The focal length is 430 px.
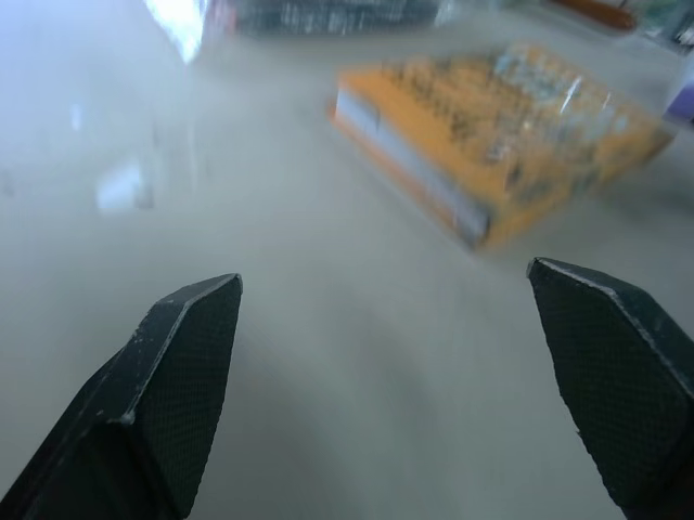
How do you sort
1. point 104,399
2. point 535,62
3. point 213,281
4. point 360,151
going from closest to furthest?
point 104,399
point 213,281
point 360,151
point 535,62

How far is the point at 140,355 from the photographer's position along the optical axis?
2.49 inches

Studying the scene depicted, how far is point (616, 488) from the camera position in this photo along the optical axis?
7.0cm

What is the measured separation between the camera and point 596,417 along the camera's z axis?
74 mm

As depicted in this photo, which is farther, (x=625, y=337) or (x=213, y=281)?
(x=213, y=281)

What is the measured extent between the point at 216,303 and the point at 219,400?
0.019 meters

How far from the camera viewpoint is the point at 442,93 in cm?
28.0

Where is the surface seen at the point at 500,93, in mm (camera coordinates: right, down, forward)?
(111, -122, 307)

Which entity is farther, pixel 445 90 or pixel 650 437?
pixel 445 90

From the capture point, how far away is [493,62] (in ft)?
1.138

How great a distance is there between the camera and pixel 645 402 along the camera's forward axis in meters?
0.063

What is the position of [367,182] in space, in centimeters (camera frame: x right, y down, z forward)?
(1.1, -4.5, 24.4)

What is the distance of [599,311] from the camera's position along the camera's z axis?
7.4 centimetres

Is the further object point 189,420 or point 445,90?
point 445,90

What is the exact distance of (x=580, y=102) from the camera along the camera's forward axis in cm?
32.8

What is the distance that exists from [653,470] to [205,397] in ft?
0.238

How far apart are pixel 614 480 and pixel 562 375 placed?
2.2 centimetres

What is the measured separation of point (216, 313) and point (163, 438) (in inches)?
1.08

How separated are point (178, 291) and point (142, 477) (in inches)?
1.37

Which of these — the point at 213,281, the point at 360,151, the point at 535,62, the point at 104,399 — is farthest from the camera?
the point at 535,62

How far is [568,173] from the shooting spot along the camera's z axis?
247 mm

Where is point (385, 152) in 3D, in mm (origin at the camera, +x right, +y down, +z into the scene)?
(23, -64, 251)

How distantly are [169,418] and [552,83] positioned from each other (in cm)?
37.8
